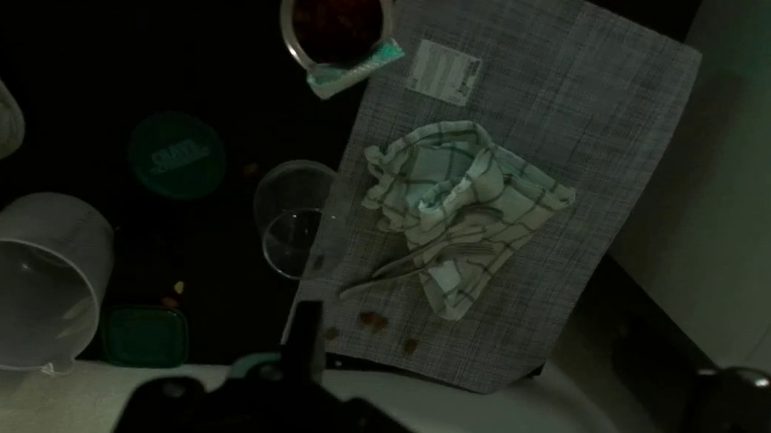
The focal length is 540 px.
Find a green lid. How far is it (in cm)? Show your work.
Pixel: (174, 149)
Opposite edges: (128, 155), (224, 155)
Apparent size = 224 - 128 = 96 px
Actual size: about 8.7 cm
Distance = focal length * actual size / apparent size = 540 * 8.7 / 96 = 48.9 cm
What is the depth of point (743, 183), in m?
0.575
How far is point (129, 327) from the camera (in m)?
0.601
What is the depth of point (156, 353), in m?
0.624
